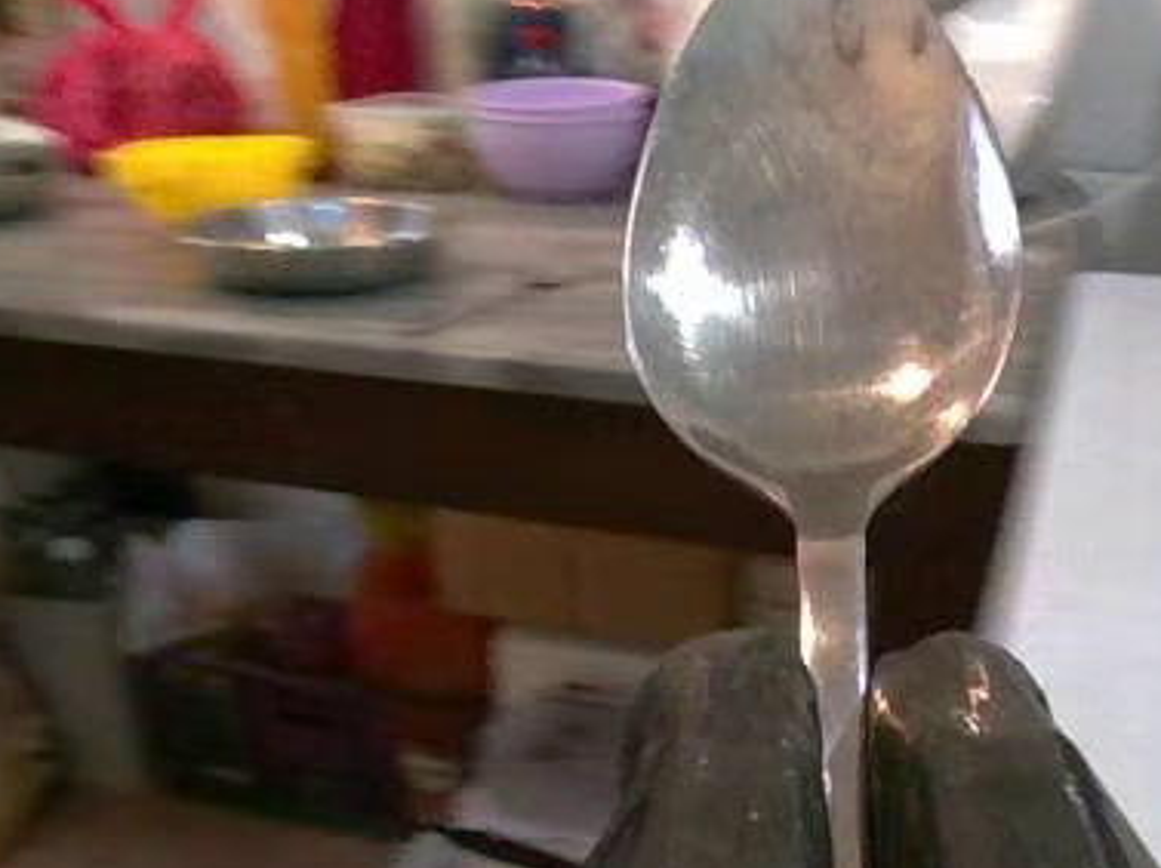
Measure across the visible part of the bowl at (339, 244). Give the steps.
Real span: about 13.8 cm
Opposite edges: (186, 244), (432, 244)
Span in pixels = 432 - 186 = 246 px
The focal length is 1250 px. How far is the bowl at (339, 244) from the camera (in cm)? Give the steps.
Depth = focal length * real span / span in pixels = 1250 * 13.8 / 246 = 70.1 cm
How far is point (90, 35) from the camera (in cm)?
101.4
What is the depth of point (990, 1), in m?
0.873
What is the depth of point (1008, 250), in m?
0.123
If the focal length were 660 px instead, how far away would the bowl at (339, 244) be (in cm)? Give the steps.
Depth = focal length * real span / span in pixels = 660 * 13.8 / 246 = 37.0 cm
